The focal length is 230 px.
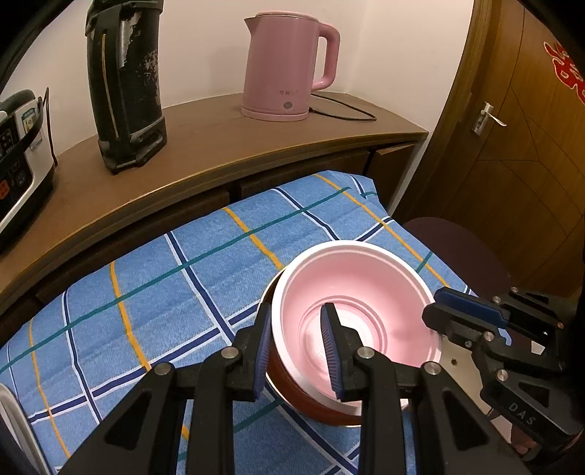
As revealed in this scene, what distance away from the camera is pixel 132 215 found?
205mm

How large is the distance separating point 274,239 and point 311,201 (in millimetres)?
92

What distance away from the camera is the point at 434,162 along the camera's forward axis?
0.631 metres

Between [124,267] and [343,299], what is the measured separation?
227 millimetres

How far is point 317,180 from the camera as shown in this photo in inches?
13.29

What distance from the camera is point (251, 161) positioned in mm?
277

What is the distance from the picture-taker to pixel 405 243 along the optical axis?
0.913ft

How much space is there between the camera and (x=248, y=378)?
0.229 ft

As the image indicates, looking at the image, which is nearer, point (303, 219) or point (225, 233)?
point (225, 233)

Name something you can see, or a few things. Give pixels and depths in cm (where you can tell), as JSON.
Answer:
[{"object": "black flask", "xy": [124, 84]}, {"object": "pink bowl", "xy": [358, 303], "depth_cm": 17.8}, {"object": "wooden sideboard", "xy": [219, 146], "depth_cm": 28.6}, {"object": "pink kettle", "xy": [289, 66], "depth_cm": 30.0}, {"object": "door", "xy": [512, 128]}, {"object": "red-brown bowl", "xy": [310, 402], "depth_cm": 10.1}]

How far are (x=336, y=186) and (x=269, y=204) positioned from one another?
4.46 inches

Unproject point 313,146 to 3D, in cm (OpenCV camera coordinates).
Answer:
(2.9, -16.9, 33.2)

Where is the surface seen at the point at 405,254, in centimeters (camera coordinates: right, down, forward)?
(14.3, 0.3, 26.7)

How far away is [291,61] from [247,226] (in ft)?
1.040

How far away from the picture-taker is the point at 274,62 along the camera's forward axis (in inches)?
11.45

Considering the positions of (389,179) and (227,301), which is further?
(389,179)

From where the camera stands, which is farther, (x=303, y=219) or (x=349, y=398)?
(x=303, y=219)

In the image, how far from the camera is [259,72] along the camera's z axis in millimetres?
309
